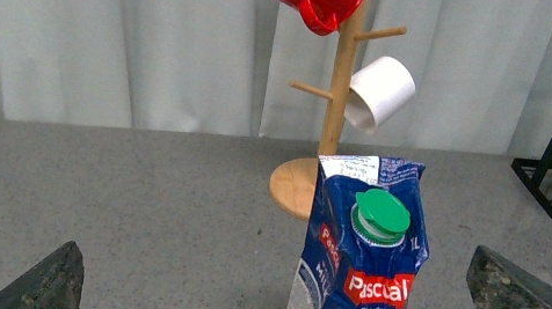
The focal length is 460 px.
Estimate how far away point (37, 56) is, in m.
0.658
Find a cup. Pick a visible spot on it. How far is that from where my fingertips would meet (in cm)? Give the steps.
Where the fingertips would meet: at (276, 259), depth ≈ 10.2 cm
Cup: at (383, 87), depth ≈ 51.3 cm
Forward = object depth − fingertip depth = 51.3 − 10.2 = 41.1 cm
Right of the fingertips ≈ 16.1 cm
Down from the fingertips ≈ -11.7 cm
Total distance = √(forward² + right² + down²) = √(41.1² + 16.1² + (-11.7)²) = 45.7 cm
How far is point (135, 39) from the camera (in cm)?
65.2
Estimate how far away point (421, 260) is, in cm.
24.8
